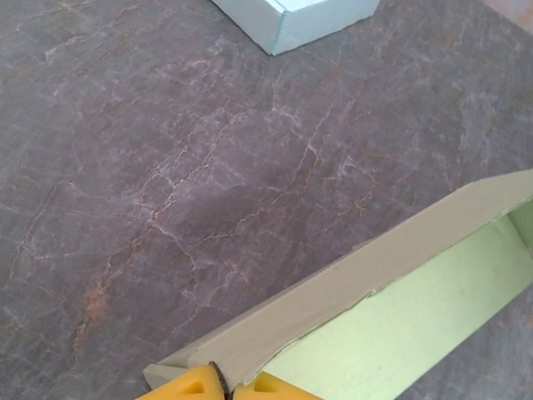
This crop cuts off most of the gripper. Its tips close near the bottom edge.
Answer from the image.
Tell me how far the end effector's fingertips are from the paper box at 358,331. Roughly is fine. 56 millimeters
